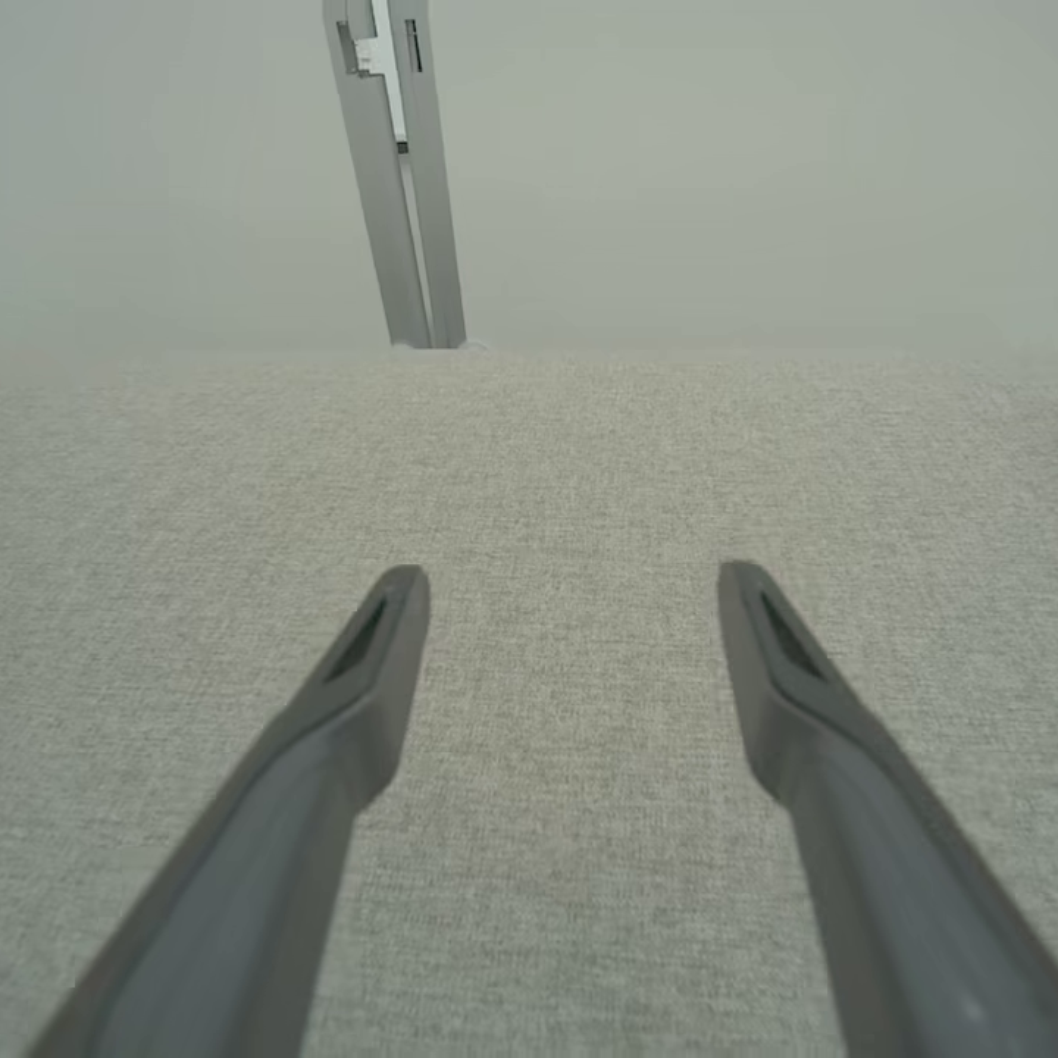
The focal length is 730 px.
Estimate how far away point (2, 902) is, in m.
0.156
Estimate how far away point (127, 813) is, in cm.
17.0
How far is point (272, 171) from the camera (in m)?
0.622
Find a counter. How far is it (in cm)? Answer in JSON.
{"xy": [560, 443], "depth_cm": 29.2}
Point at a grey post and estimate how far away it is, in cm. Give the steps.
Position in the image: (398, 177)
Opposite edges: (355, 178), (444, 167)
Size in pixels = √((444 − 355)² + (178 − 167)²) = 90 px
Real size ≈ 7.8 cm
Depth = focal length × real size / size in pixels = 730 × 7.8 / 90 = 63.3 cm
